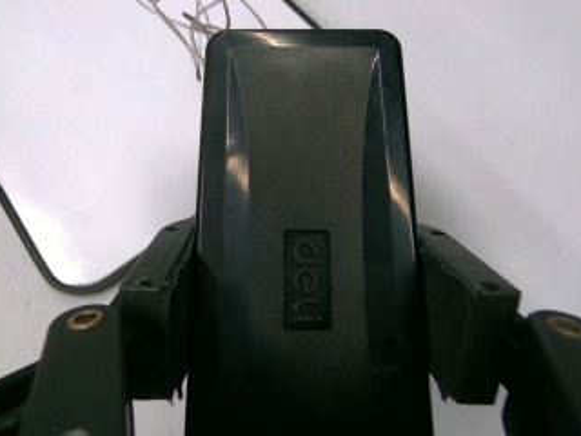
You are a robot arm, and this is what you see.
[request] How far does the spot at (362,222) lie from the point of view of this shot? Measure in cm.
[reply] 7.9 cm
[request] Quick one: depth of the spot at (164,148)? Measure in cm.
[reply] 16.7 cm
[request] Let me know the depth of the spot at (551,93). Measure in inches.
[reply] 7.4 in
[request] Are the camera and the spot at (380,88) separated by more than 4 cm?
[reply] yes
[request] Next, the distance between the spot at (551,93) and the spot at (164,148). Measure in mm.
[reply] 176 mm
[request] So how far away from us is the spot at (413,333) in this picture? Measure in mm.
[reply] 75 mm
